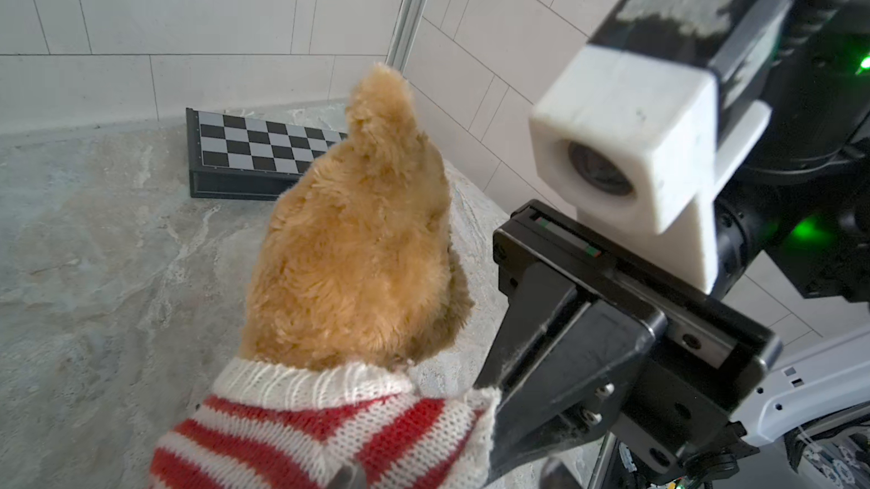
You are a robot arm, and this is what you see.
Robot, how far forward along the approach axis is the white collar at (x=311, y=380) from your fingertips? Something like 34 millimetres.
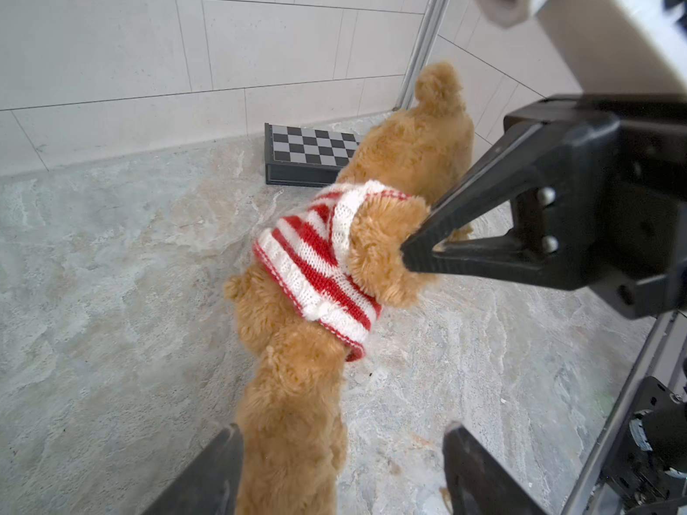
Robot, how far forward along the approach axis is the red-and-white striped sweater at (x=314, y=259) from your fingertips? Something like 82 millimetres.
